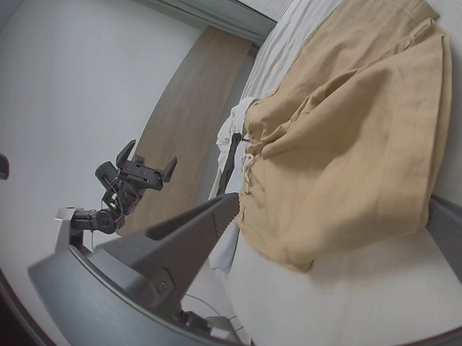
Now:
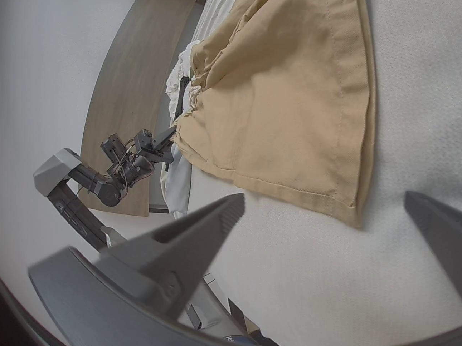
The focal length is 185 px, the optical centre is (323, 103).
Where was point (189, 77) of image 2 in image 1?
[242, 134]
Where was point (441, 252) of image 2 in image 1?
on the gripper
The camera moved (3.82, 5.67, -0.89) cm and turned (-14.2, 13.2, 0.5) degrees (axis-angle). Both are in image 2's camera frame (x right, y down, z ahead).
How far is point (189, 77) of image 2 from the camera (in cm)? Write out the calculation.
In image 1: (242, 134)
Lens distortion: too large to triangulate
Depth by eye ≈ 53.4 cm
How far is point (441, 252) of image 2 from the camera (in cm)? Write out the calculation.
In image 1: it moves with the camera, so can't triangulate
Depth by eye ≈ 5.2 cm
